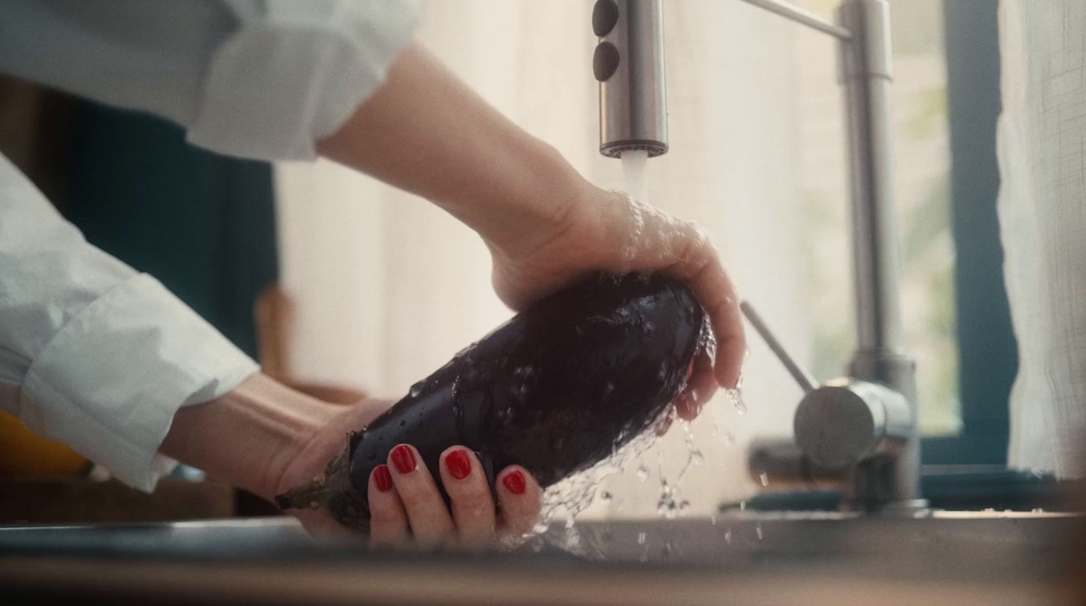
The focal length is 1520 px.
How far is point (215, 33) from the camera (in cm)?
52.2
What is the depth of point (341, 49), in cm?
52.3
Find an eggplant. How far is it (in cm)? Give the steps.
Location: (533, 391)
Edge pixels: (279, 505), (703, 313)
Apparent size = √((703 - 279)² + (505 - 313)²) = 465 px
True size ≈ 21.5 cm
Distance from the camera = focal length × true size / apparent size = 1520 × 21.5 / 465 = 70.3 cm
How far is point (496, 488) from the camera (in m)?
0.698
